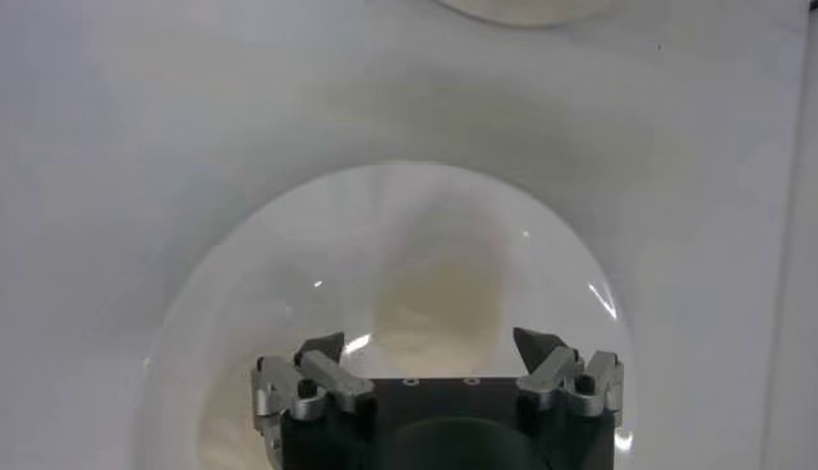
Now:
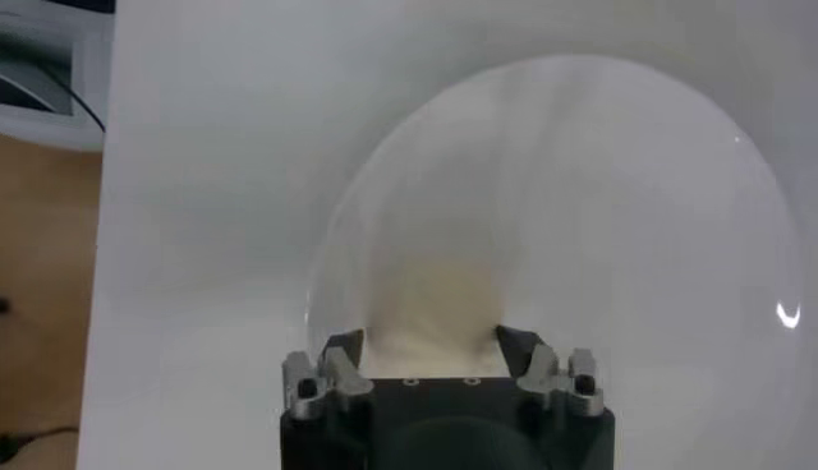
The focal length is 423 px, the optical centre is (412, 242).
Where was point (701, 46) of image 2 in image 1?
[531, 145]
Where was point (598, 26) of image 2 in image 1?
[436, 128]
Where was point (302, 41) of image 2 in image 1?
[141, 145]
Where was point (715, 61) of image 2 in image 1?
[545, 158]
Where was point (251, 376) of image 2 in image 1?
out of view
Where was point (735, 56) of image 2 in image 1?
[563, 154]
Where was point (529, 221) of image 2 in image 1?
[375, 311]
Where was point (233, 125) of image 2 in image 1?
[65, 228]
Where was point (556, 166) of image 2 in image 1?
[398, 258]
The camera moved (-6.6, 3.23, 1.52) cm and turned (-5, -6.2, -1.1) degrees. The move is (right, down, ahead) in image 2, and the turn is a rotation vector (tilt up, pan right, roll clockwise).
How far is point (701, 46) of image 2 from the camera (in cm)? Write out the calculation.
Match in image 1: (531, 145)
Lens distortion: small
With the camera's turn undone = (531, 145) rotated by (5, 6.2, 1.1) degrees = (588, 104)
Shift in x = 588 - 701 = -113 px
Pixels from centre = 588 - 412 = 176 px
Depth = (focal length * move right - pixels from centre * move ahead) / shift = (423 * (-6.6) - 176 * 1.52) / (-113) = (-2791.8 - 267.52) / (-113) = -3059.32 / (-113) = 27.1 cm
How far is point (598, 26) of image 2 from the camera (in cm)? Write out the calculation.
Match in image 1: (436, 128)
Lens distortion: small
With the camera's turn undone = (436, 128) rotated by (5, 6.2, 1.1) degrees = (486, 87)
Shift in x = 486 - 598 = -112 px
Pixels from centre = 486 - 412 = 74 px
Depth = (focal length * move right - pixels from centre * move ahead) / shift = (423 * (-6.6) - 74 * 1.52) / (-112) = (-2791.8 - 112.48) / (-112) = -2904.28 / (-112) = 25.9 cm
